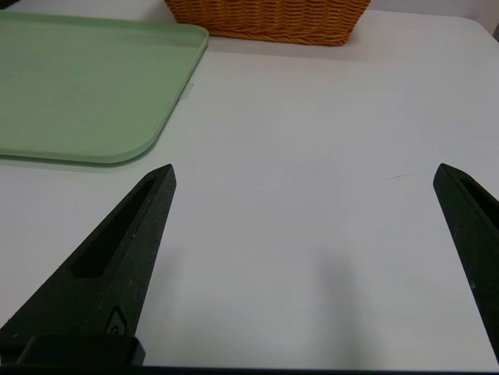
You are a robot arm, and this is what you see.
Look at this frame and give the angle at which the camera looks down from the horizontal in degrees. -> 45
